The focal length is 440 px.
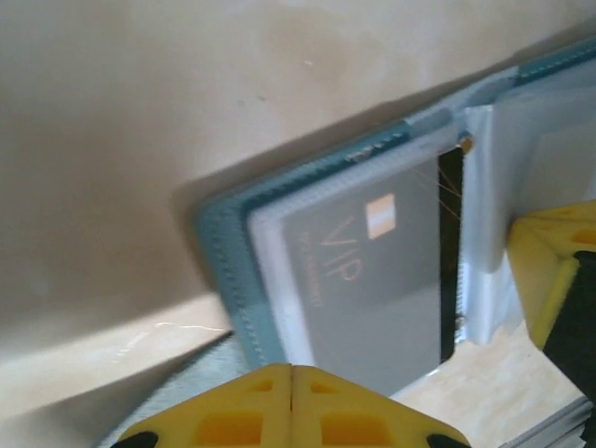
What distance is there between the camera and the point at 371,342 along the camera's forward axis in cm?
13.9

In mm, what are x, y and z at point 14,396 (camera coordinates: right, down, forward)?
(-63, 38, 94)

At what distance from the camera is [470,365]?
19.3 centimetres

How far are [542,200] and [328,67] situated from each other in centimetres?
10.4

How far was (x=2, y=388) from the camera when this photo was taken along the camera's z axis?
0.092m

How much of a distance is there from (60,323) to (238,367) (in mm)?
50

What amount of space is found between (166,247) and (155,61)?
1.56 inches

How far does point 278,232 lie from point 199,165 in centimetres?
2.4

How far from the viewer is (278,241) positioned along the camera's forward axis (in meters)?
0.105

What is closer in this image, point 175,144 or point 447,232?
point 175,144

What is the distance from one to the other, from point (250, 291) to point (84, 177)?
0.156 ft

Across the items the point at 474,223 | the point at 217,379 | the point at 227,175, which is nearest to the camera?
the point at 227,175

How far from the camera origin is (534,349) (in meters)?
0.220

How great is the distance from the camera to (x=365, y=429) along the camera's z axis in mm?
73

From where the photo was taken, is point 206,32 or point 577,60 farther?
point 577,60

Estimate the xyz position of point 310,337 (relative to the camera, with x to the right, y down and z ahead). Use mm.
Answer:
(4, 33, 125)

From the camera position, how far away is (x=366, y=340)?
138 millimetres

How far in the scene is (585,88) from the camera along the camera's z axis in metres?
0.144

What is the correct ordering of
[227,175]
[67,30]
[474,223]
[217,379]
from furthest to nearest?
[474,223] > [217,379] > [227,175] > [67,30]

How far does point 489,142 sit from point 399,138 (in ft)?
0.113

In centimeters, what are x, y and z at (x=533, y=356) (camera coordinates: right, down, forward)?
(12.0, 6.8, 22.3)

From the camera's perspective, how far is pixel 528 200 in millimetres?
153

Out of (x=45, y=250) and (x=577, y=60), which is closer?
(x=45, y=250)
